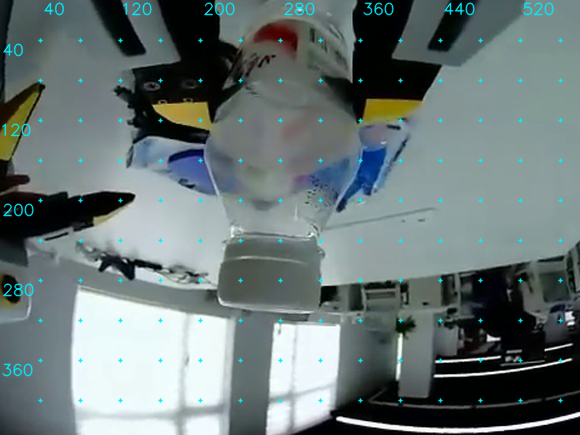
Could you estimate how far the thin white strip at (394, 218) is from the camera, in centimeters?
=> 43.6 cm
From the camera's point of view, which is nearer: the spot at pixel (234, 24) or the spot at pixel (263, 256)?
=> The spot at pixel (263, 256)
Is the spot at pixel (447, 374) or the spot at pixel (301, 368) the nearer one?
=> The spot at pixel (301, 368)
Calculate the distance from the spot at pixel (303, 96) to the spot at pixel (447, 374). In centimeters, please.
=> 676.7 cm
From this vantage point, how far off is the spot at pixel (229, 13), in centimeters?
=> 14.1 cm
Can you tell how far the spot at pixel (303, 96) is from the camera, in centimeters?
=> 7.9 cm
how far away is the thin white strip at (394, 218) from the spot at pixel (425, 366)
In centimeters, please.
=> 567.9 cm
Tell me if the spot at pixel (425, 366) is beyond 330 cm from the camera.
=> Yes
